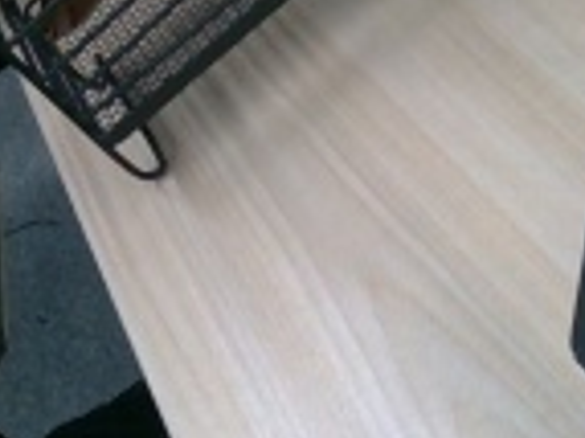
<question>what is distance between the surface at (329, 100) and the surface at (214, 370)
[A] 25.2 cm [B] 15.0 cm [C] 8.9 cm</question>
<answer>[C] 8.9 cm</answer>
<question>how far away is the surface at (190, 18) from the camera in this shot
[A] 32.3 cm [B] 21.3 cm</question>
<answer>[A] 32.3 cm</answer>
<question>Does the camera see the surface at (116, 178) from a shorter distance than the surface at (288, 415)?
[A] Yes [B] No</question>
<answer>[B] No</answer>
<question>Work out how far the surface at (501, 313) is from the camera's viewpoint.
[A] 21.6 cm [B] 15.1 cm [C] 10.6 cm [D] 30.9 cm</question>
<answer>[A] 21.6 cm</answer>
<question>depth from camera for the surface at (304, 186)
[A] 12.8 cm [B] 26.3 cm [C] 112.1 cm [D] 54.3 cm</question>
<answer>[B] 26.3 cm</answer>
